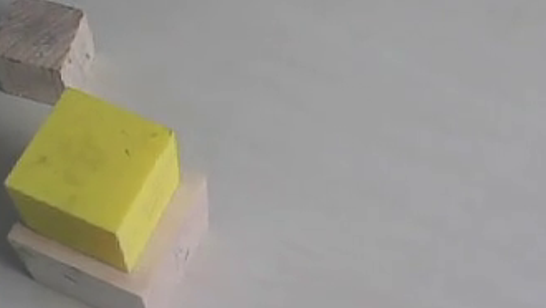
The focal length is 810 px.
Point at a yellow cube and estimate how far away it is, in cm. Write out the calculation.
Location: (95, 178)
Opposite edges: (30, 144), (163, 211)
Span in pixels = √((163 − 30)² + (211 − 144)²) = 149 px
Real span ≈ 7.7 cm
Distance = focal length × real span ÷ span in pixels = 810 × 7.7 ÷ 149 = 41.9 cm
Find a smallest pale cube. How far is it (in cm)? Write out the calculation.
Location: (40, 48)
Opposite edges: (29, 99), (53, 4)
Span in pixels = √((53 − 29)² + (99 − 4)²) = 98 px
Real span ≈ 6.7 cm
Distance = focal length × real span ÷ span in pixels = 810 × 6.7 ÷ 98 = 55.4 cm
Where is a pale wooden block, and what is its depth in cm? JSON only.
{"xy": [136, 297], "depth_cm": 44.3}
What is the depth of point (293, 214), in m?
0.545
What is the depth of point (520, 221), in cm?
55.5
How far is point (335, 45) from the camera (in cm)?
60.8
